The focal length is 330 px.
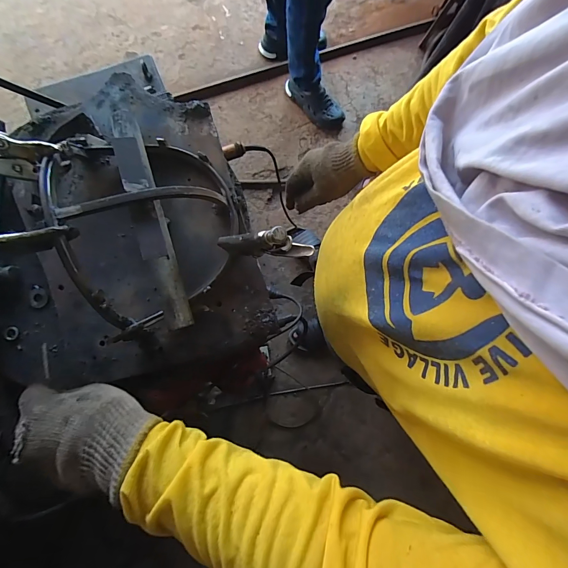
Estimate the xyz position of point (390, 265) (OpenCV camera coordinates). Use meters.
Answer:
(0.084, -0.014, 0.264)

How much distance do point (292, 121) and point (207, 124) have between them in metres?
1.025

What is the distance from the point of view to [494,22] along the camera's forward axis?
300mm

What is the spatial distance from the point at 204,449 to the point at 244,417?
0.996 metres

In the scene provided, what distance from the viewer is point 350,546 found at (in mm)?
242

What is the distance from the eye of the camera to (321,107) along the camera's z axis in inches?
52.67

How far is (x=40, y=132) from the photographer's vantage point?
18.38 inches

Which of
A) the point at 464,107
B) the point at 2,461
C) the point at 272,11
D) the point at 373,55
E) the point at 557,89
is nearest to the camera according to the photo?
the point at 557,89

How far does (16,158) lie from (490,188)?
44.7 centimetres

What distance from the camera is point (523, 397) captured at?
15.5 centimetres

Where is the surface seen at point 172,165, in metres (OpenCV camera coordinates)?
(-0.154, -0.163, 0.461)

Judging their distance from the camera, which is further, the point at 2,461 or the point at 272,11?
the point at 272,11

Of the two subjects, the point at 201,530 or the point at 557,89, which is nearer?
the point at 557,89

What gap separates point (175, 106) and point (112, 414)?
40.9 cm

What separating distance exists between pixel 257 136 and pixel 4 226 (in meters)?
1.095

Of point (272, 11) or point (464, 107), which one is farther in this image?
point (272, 11)

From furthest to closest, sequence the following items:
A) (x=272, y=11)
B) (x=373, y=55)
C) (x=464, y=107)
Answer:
(x=373, y=55) > (x=272, y=11) > (x=464, y=107)

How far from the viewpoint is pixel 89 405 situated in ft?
0.953

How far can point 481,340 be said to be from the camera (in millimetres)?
179

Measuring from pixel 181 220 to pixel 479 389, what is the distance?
0.398 meters

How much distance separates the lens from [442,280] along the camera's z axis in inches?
8.83

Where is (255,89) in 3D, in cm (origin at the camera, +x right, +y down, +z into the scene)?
(-11.8, -81.1, 139.4)

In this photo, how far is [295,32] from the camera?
42.78 inches
